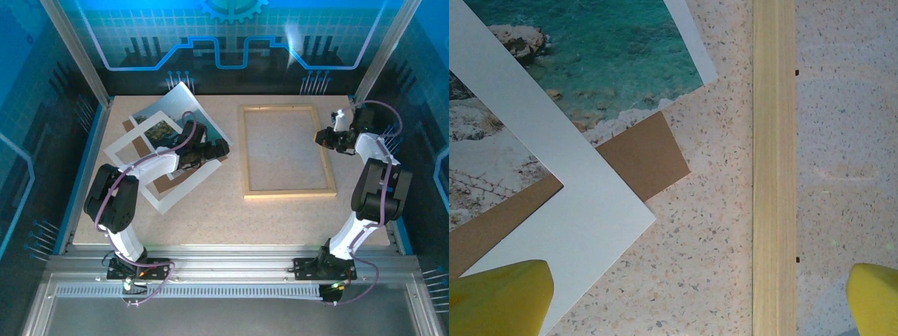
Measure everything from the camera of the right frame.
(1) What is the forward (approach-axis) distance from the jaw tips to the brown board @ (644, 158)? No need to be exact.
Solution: About 4in.
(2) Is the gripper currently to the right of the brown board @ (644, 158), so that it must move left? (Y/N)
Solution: Y.
